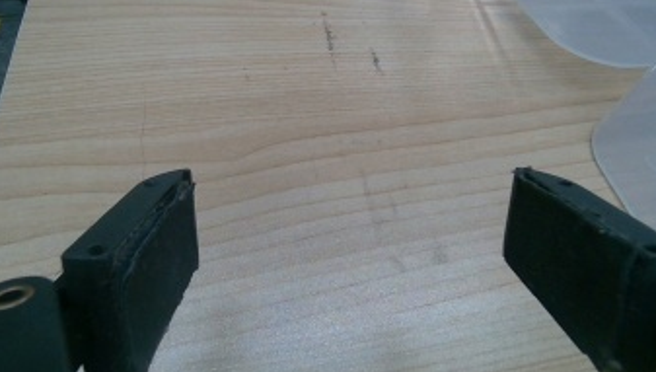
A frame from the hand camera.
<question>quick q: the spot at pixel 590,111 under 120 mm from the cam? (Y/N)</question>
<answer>N.</answer>
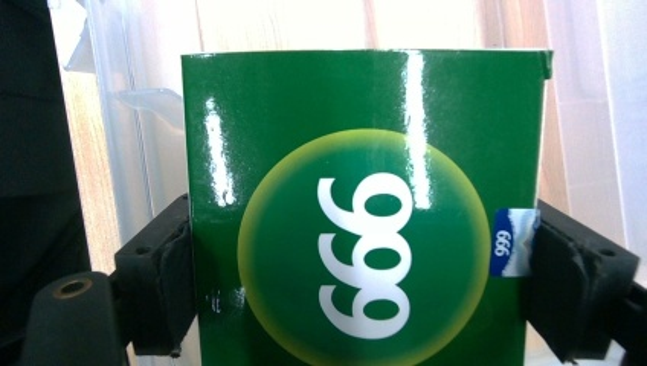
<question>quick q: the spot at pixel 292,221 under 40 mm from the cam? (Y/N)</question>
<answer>N.</answer>
